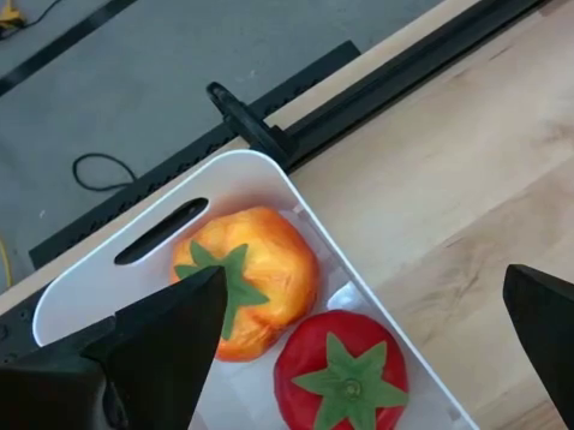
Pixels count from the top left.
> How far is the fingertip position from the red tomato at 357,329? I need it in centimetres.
That's about 7.4 centimetres.
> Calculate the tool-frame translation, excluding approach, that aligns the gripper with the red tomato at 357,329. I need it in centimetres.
To line the gripper up with the red tomato at 357,329 in its own frame, it should move 0.2 centimetres right and 5.2 centimetres down.
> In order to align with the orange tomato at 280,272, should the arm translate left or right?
Hmm, left.
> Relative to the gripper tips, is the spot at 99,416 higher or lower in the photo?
In the photo, the spot at 99,416 appears lower than the gripper tips.
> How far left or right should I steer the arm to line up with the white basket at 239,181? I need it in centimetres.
Roughly 5.6 centimetres left.
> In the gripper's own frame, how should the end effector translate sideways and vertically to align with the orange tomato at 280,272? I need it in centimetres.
Move the gripper 3.4 centimetres left and 3.1 centimetres down.
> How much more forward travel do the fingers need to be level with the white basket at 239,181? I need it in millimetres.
That'd be 94 millimetres.
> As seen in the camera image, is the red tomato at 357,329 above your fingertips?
No.
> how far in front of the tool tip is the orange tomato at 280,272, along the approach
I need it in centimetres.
6.7 centimetres.
